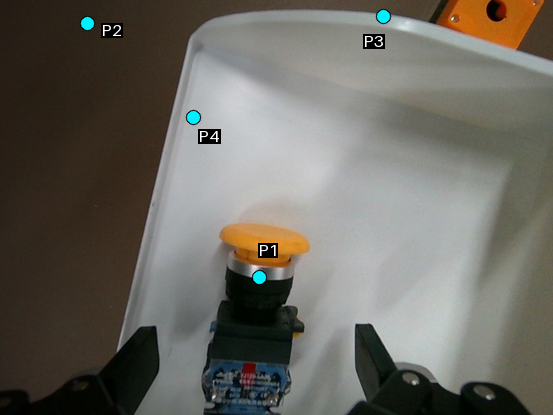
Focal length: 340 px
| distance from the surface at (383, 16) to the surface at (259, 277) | 10cm |
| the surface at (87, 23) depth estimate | 35cm |
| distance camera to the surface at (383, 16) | 11cm |
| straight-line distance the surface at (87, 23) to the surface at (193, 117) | 29cm |
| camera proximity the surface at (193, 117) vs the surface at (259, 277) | the surface at (259, 277) |
